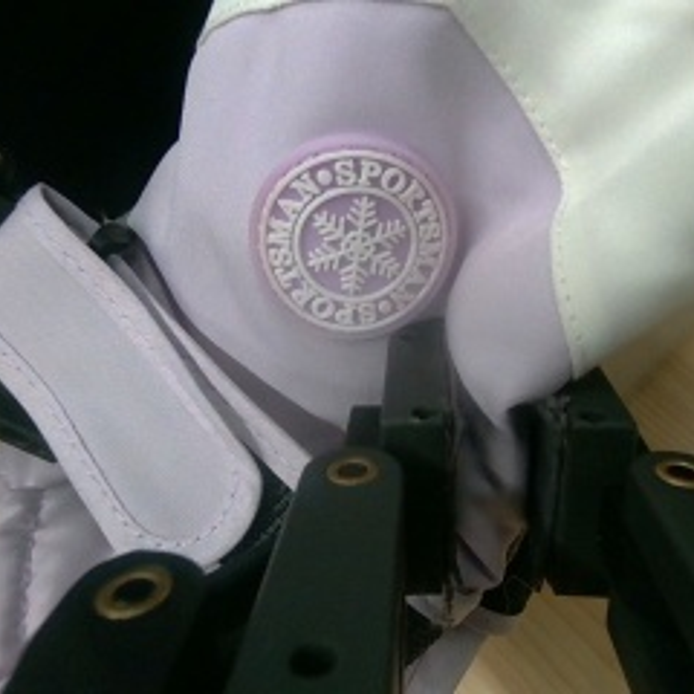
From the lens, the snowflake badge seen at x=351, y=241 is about 9.1cm away.
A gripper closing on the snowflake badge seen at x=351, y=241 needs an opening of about 2.8cm.
